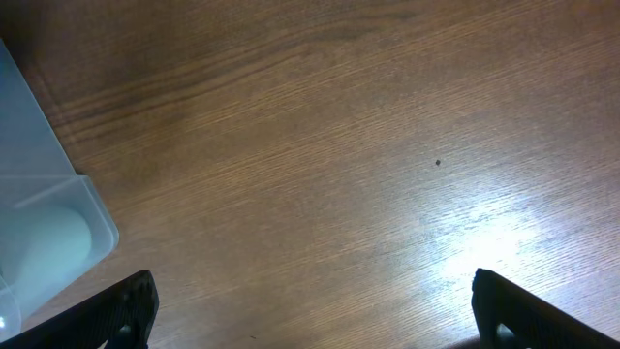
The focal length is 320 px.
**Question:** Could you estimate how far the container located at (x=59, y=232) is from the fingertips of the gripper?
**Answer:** About 29.8cm.

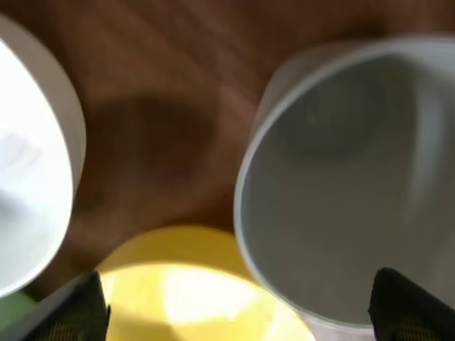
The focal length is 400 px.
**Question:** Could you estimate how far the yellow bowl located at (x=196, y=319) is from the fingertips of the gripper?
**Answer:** About 13.4cm.

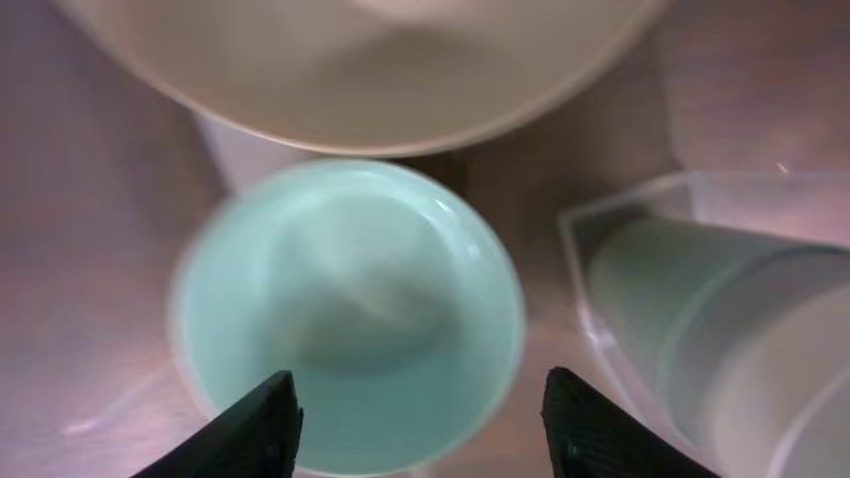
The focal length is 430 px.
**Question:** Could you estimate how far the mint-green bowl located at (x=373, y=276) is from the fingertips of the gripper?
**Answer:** About 10.7cm.

